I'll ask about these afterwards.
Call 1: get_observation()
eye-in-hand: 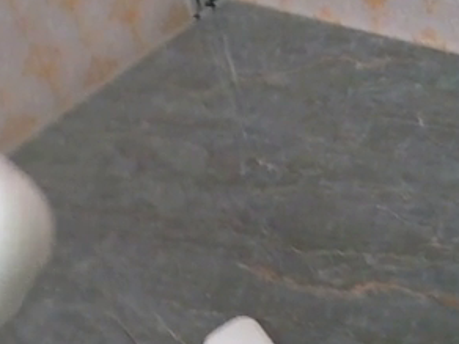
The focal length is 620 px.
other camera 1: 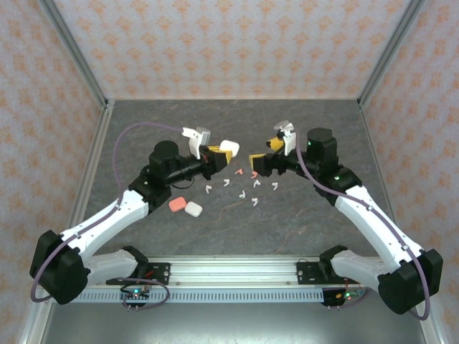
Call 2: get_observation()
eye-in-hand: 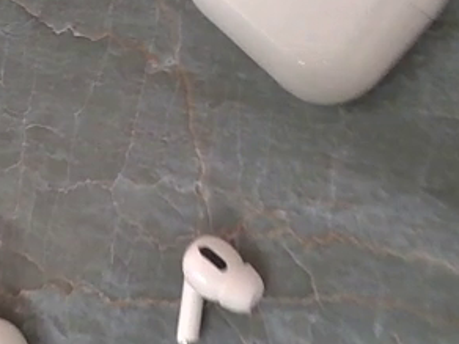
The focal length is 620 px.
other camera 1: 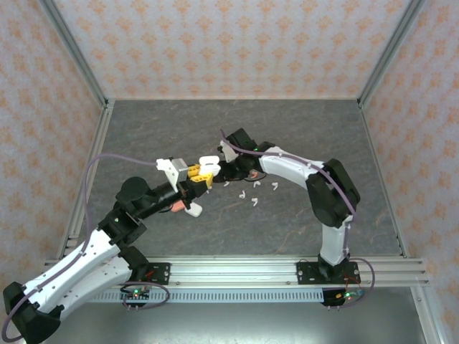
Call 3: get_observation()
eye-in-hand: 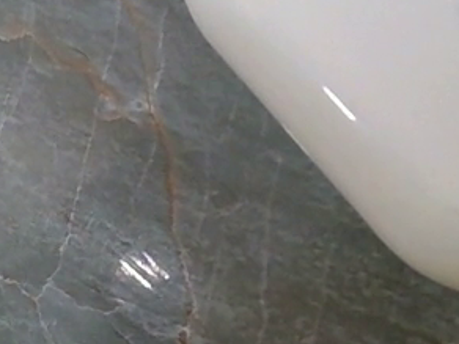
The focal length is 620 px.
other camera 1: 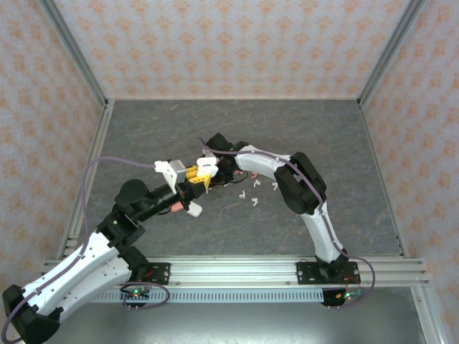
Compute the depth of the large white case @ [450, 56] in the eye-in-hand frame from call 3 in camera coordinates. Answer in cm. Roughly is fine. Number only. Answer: 6
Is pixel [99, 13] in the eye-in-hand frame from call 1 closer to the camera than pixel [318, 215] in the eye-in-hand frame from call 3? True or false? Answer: false
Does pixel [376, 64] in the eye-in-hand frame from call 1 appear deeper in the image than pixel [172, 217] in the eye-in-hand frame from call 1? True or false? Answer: true
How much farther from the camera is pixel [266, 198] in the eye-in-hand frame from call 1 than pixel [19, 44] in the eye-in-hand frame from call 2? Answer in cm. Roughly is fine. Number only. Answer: 33
